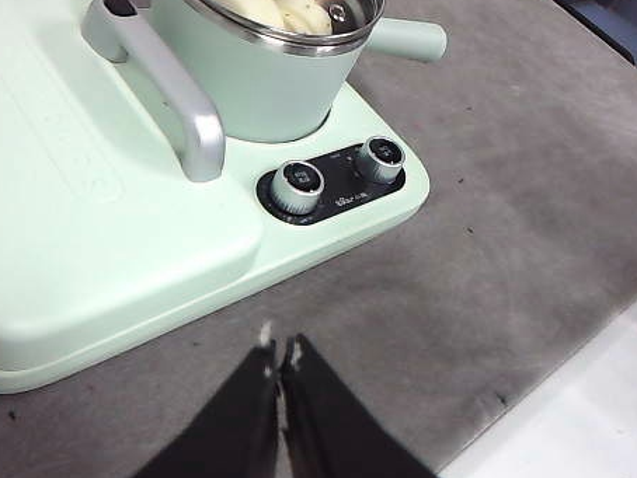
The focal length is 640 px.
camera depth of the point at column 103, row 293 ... 301 millimeters
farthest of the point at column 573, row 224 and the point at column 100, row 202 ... the point at column 573, row 224
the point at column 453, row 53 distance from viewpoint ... 765 millimeters
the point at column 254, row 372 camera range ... 105 millimeters
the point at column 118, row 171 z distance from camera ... 345 millimeters
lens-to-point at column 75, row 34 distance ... 402 millimeters
